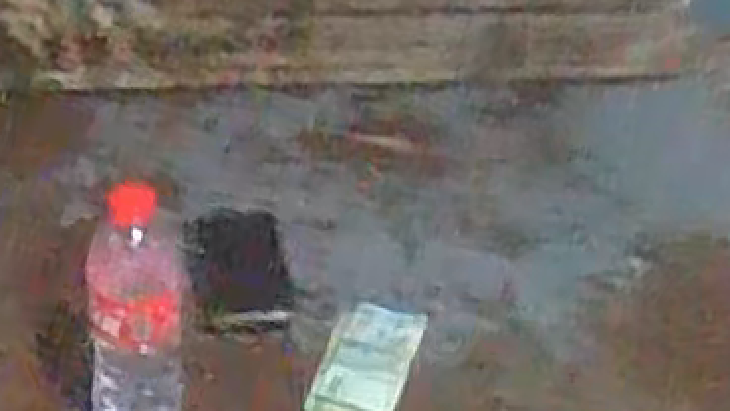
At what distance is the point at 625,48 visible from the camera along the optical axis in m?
1.70

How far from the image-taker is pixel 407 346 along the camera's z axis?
1139 millimetres

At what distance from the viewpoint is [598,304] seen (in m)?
1.20

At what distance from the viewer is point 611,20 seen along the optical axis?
1.64m

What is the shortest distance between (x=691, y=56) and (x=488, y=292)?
67.5 cm

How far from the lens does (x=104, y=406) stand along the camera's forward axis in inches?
39.50

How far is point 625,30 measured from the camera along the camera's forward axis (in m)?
1.66

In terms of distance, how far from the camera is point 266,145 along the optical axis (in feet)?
4.64

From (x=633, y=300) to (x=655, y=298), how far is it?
0.90 inches

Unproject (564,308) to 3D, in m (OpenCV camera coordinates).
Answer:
(0.183, 0.094, 1.196)

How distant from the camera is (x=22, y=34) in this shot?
1490 mm

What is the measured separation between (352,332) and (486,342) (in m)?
0.12

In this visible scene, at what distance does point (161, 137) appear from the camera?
1448 millimetres

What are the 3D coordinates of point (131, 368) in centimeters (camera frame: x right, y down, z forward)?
(-18.5, 12.9, 104.7)

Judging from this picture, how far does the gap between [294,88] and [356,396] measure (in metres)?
0.49

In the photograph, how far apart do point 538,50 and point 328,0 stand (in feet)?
1.02

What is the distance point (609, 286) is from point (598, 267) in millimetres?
29

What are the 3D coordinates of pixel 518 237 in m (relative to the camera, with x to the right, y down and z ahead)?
(0.151, 0.031, 1.281)
